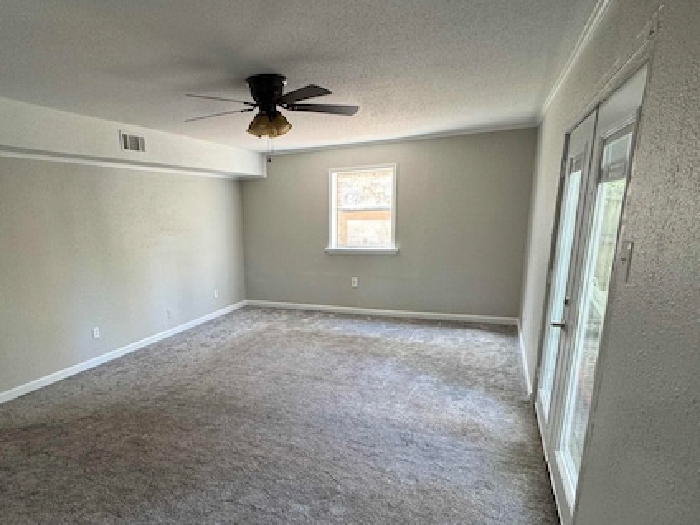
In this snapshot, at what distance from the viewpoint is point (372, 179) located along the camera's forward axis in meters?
6.01

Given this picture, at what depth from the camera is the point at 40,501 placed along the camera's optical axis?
1.85 m

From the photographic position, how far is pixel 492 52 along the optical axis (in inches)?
110

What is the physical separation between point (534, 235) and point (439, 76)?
7.07ft

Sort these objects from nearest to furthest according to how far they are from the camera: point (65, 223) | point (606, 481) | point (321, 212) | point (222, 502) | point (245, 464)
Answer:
point (606, 481)
point (222, 502)
point (245, 464)
point (65, 223)
point (321, 212)

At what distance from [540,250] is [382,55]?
2173 mm

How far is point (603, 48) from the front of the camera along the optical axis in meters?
2.17

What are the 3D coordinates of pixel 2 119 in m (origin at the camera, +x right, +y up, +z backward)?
(-2.51, 1.03, -2.79)

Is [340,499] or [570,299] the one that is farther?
[570,299]

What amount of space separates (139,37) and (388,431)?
272 centimetres

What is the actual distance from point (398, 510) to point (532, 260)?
10.3 ft

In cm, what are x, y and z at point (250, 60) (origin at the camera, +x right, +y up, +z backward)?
(-61, 116, -255)

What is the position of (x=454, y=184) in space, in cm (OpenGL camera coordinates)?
(121, 91, -563)

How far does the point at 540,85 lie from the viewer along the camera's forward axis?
3.59 m

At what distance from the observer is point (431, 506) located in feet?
6.89

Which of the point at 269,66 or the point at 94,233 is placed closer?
the point at 269,66

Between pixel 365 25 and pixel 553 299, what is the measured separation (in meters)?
2.14

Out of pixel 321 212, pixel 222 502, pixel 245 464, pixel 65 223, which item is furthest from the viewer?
pixel 321 212

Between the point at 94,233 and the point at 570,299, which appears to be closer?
the point at 570,299

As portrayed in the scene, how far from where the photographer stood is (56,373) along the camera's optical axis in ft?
11.4

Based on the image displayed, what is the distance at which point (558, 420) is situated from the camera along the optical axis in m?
2.47

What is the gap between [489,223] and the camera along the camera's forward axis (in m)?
5.58

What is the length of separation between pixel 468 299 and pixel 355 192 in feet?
6.83
